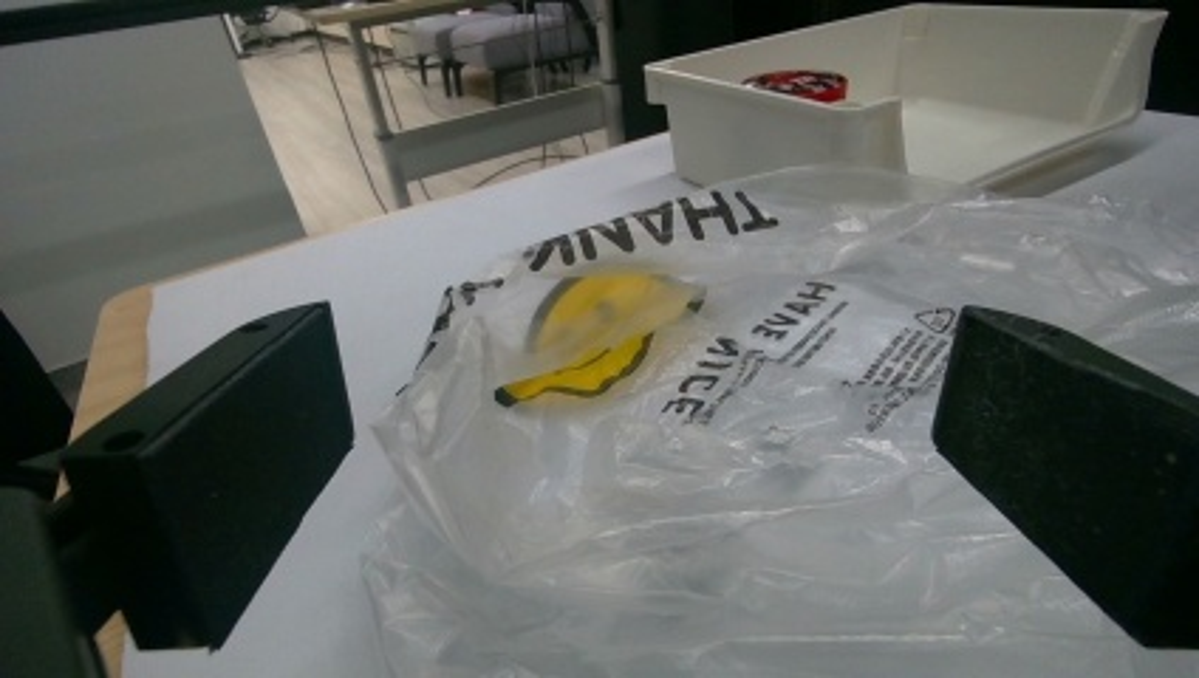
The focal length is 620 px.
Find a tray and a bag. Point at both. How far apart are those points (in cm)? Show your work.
Tray: pixel (1022, 69), depth ≈ 48.2 cm
Bag: pixel (736, 425), depth ≈ 21.4 cm
Difference across the image ≈ 37.7 cm
Depth difference = 48.2 - 21.4 = 26.8 cm
Total distance = sqrt(difference across the image^2 + depth difference^2) = sqrt(37.7^2 + 26.8^2) = 46.3 cm
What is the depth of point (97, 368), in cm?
35.9
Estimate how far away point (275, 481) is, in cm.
7.6
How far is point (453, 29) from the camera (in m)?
2.644
